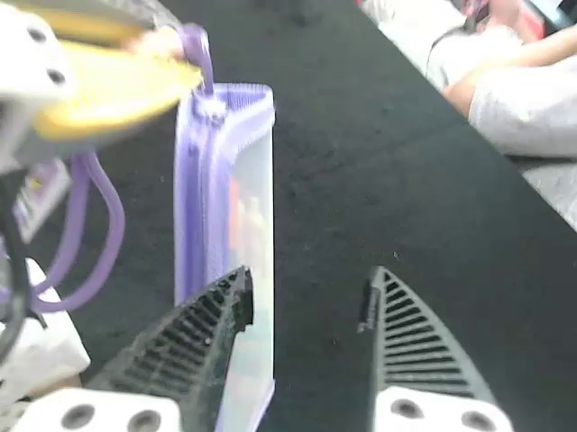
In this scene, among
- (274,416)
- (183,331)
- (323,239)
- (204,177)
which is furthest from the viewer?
(323,239)

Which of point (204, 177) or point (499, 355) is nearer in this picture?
point (204, 177)

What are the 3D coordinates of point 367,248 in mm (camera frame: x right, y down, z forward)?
(79, 35, 383)

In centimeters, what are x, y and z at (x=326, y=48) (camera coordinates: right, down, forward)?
(5.8, -21.9, 55.0)

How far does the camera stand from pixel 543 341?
0.359 metres

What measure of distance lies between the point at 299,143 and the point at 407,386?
1.234ft

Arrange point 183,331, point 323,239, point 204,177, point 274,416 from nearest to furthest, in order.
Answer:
point 183,331 < point 204,177 < point 274,416 < point 323,239

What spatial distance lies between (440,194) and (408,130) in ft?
0.304

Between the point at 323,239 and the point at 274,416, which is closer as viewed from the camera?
the point at 274,416

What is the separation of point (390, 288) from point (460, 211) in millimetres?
338

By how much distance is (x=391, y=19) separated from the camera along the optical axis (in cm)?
105.9

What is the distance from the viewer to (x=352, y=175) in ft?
1.413

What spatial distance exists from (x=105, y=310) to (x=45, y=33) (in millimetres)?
249

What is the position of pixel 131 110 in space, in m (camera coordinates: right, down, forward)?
(-0.049, -0.032, 0.131)

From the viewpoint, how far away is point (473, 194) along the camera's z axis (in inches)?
17.40

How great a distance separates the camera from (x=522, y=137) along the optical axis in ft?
1.899

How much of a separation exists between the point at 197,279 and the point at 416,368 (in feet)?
0.315

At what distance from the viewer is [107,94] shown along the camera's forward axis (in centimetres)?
12.6

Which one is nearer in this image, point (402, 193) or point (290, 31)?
point (402, 193)

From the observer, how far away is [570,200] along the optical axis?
1.756ft

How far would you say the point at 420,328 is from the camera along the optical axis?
104 millimetres

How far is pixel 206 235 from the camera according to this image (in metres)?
0.162

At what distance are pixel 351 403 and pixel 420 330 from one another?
23.2 centimetres
